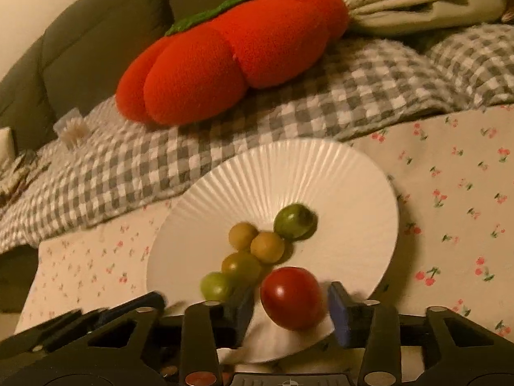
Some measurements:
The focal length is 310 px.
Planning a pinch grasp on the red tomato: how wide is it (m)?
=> 0.030 m or so.
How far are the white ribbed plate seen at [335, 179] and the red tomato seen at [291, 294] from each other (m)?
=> ~0.140 m
